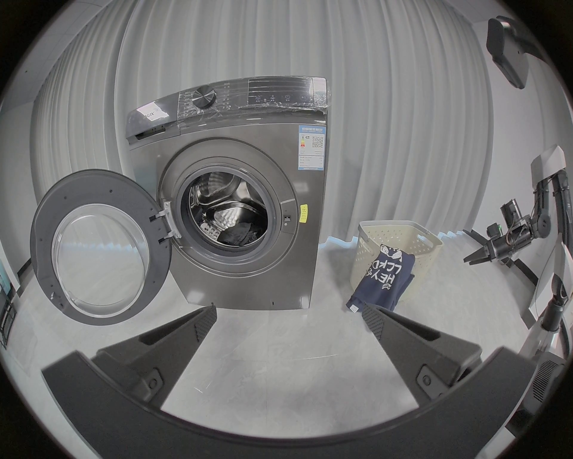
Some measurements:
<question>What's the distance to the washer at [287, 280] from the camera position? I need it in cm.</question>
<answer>About 55.9 centimeters.</answer>
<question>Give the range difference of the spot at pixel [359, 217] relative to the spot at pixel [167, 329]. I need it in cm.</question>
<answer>The spot at pixel [359, 217] is farther by 100.4 centimeters.</answer>
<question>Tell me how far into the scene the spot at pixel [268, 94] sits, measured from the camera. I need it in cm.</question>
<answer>The camera is 28.5 centimeters from the spot at pixel [268, 94].</answer>
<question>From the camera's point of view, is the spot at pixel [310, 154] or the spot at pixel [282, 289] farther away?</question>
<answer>The spot at pixel [282, 289] is deeper.</answer>
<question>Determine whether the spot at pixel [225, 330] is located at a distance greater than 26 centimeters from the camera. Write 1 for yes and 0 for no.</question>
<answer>1</answer>
